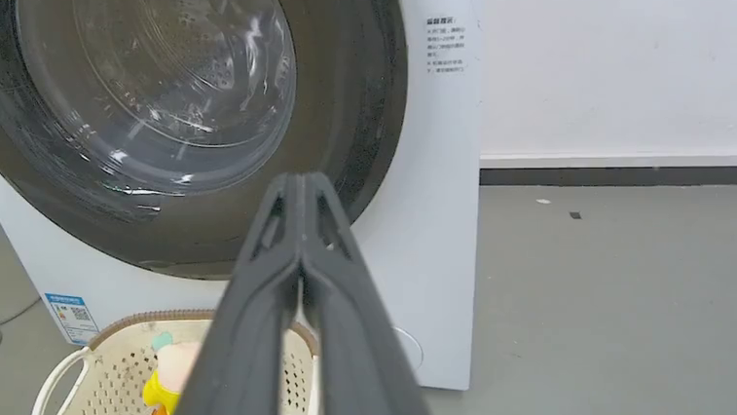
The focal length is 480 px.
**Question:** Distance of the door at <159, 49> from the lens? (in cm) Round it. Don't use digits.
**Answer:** Forty-seven centimetres

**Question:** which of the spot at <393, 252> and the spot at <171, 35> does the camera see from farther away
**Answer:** The spot at <393, 252>

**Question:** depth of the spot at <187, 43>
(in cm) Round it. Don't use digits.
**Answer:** Forty-six centimetres

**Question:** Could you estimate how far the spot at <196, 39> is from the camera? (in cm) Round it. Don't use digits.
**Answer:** Forty-five centimetres

